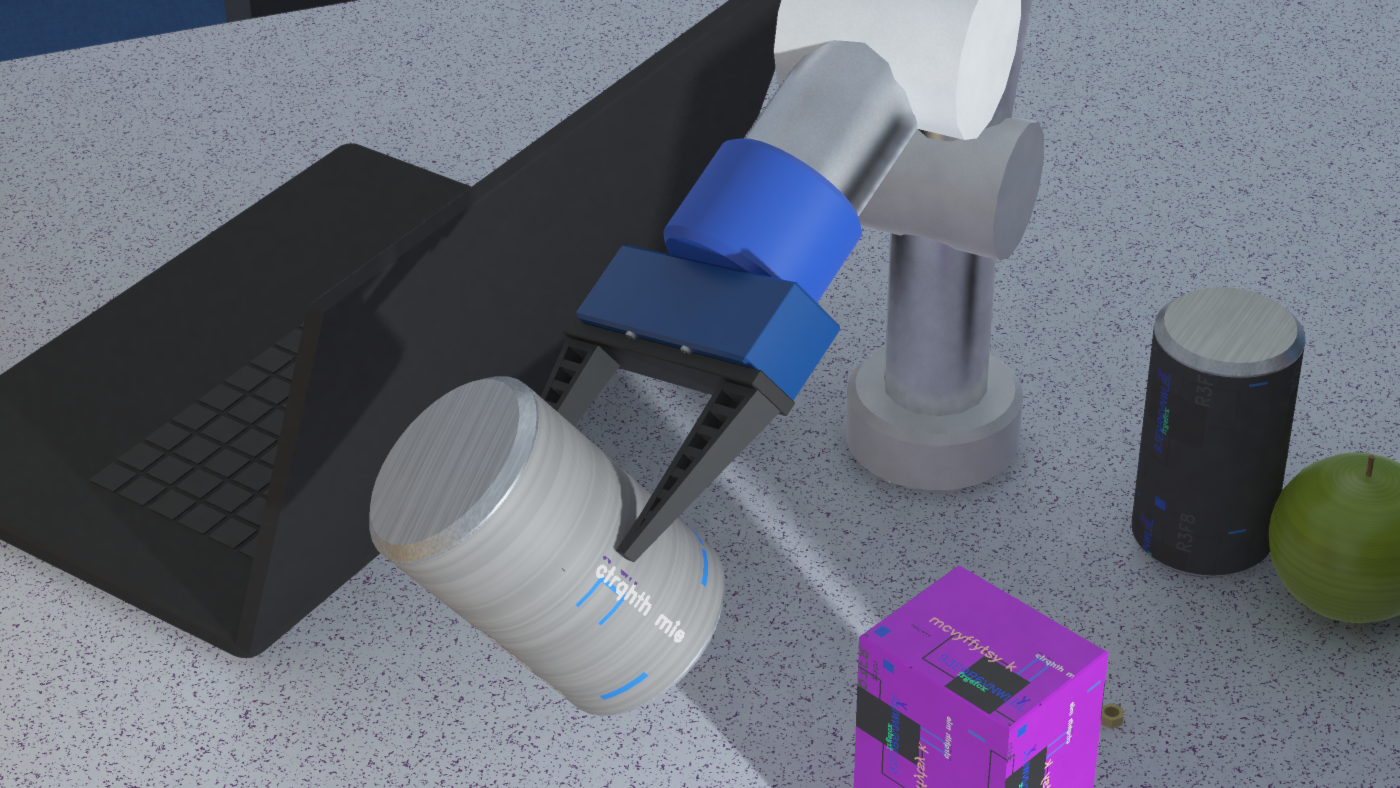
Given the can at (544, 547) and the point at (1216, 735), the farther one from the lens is the point at (1216, 735).
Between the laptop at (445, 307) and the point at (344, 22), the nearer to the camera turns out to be the laptop at (445, 307).
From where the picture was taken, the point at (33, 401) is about 1.3 meters away.
